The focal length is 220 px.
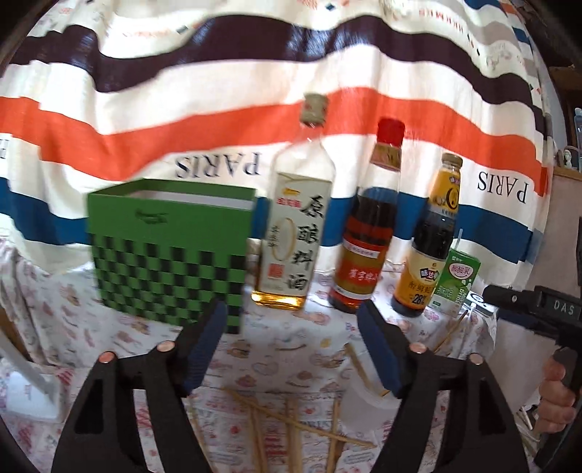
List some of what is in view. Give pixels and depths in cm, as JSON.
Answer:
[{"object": "green checkered box", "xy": [163, 254], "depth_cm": 17.3}, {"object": "cooking wine bottle", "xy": [294, 237], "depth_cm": 23.8}, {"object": "cup", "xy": [363, 404], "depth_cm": 20.7}, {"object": "green drink carton", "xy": [454, 284], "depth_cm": 29.7}, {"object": "dark sauce bottle", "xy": [429, 247], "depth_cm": 25.9}, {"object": "red-capped bottle", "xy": [367, 237], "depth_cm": 25.4}]

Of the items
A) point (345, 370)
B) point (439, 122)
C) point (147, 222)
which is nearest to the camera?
point (147, 222)

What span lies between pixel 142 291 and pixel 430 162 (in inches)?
14.87

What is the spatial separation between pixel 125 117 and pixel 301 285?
0.299 meters

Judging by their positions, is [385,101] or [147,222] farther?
[385,101]

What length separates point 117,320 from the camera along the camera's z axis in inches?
8.43

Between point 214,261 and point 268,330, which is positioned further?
point 268,330

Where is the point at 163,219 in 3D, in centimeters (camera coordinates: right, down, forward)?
(-10.4, -2.0, 16.3)

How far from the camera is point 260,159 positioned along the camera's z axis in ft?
0.963

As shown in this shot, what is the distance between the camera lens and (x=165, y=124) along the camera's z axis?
20.0cm

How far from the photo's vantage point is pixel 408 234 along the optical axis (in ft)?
0.938

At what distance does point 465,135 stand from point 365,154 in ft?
0.624

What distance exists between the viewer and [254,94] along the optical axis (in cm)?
23.1

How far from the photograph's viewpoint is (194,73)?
17.1 cm

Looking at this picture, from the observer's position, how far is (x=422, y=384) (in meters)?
0.054

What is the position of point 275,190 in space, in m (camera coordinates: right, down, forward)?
(-0.014, -0.053, 0.222)

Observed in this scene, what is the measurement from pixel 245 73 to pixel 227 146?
0.354ft

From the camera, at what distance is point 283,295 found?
0.866 ft
